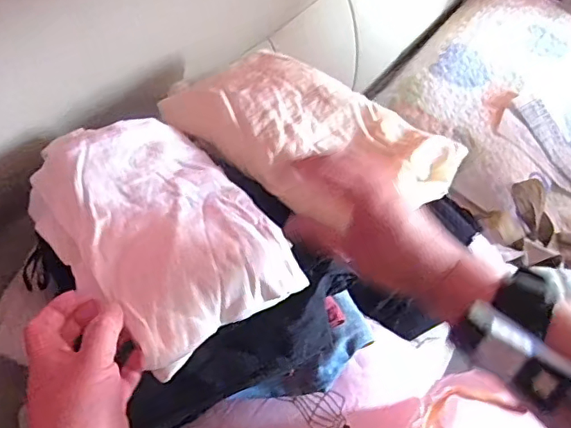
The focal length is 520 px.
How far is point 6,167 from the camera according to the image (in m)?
0.531

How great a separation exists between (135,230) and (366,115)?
0.279 meters

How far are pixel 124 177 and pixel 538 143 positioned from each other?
959mm

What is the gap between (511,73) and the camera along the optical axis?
119.8 cm

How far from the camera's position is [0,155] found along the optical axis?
0.523 m

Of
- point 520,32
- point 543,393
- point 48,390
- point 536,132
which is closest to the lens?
point 543,393

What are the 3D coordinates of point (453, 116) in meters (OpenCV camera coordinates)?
(0.354, -0.207, 1.107)

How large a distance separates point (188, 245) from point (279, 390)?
0.526 ft

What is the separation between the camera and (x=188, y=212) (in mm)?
463

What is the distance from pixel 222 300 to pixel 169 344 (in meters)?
0.054

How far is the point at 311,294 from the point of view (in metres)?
0.455

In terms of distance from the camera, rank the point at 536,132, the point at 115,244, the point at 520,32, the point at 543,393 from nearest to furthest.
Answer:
1. the point at 543,393
2. the point at 115,244
3. the point at 536,132
4. the point at 520,32

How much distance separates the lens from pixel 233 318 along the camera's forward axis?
0.429 m

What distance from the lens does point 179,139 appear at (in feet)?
1.745

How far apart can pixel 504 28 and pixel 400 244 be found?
1119mm

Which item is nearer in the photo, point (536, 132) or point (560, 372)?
point (560, 372)

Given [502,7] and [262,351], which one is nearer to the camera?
[262,351]

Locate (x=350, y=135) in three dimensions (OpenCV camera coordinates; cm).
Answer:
(6.8, -8.3, 55.5)

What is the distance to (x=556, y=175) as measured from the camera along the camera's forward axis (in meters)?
1.127

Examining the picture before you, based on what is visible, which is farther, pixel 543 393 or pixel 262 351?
pixel 262 351

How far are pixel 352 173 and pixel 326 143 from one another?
0.155 meters

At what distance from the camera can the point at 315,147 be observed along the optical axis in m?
0.528

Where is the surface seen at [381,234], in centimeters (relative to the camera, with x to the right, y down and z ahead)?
(6.7, 1.4, 36.7)
